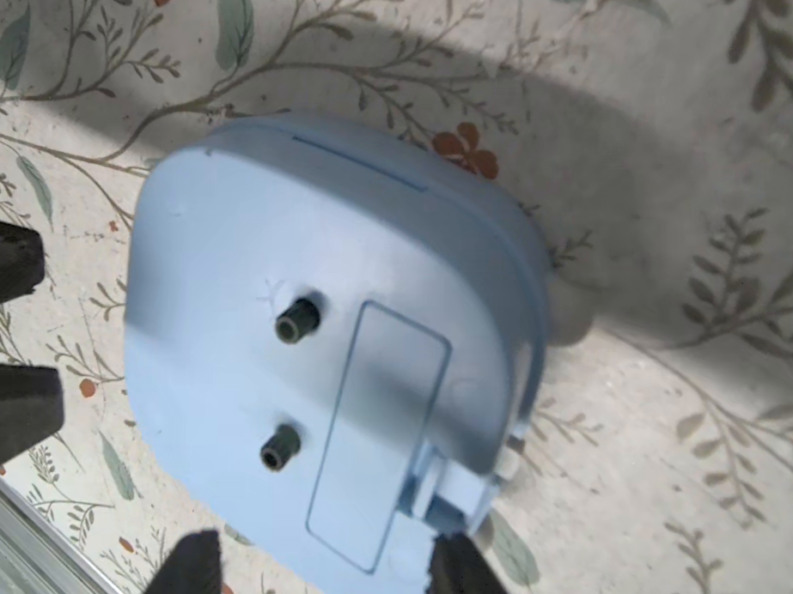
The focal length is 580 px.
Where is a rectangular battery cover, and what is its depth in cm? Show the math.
Position in the image: (397, 354)
Edge pixels: (331, 424), (414, 452)
Size in pixels = √((414 - 331)² + (452 - 424)²) = 88 px
True size ≈ 1.6 cm
Distance = focal length · true size / size in pixels = 580 · 1.6 / 88 = 10.5 cm
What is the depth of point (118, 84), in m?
0.174
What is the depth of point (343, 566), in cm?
12.4
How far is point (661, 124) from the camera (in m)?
0.107
